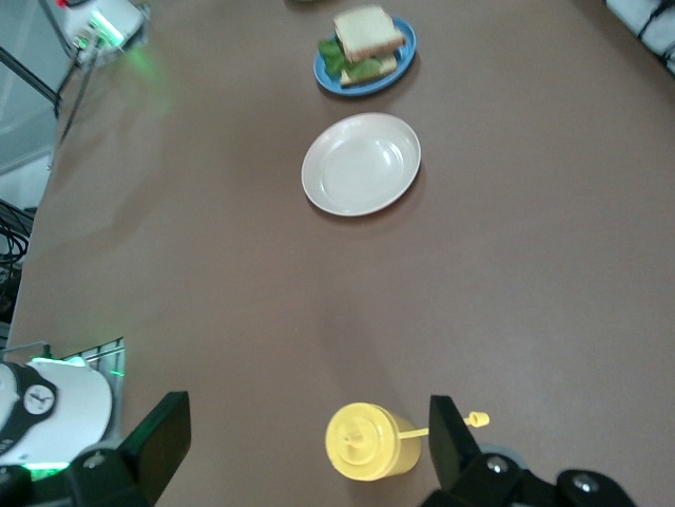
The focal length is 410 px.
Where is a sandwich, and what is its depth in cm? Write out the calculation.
Pixel: (367, 31)
Edge pixels: (324, 59), (398, 32)
Apparent span = √((398 - 324)² + (59 - 32)²) = 79 px
Real span ≈ 15.1 cm
Distance from the camera = focal length · real span / apparent span = 410 · 15.1 / 79 = 78.4 cm
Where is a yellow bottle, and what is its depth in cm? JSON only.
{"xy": [369, 440], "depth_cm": 32.9}
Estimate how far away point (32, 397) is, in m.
0.53
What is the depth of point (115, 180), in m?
0.88
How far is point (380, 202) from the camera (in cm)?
63.0
